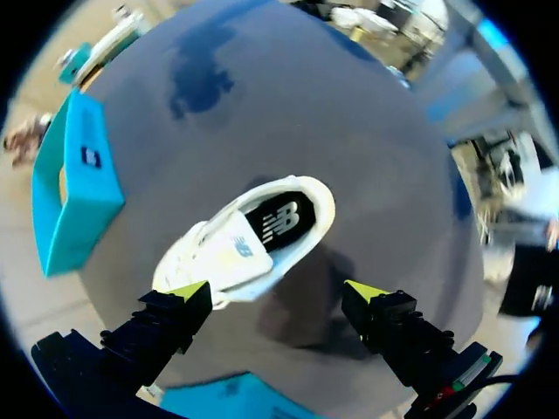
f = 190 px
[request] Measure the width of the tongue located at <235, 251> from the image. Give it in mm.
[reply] Maybe 56mm.
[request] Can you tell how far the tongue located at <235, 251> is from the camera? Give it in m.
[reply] Somewhere near 0.169m.
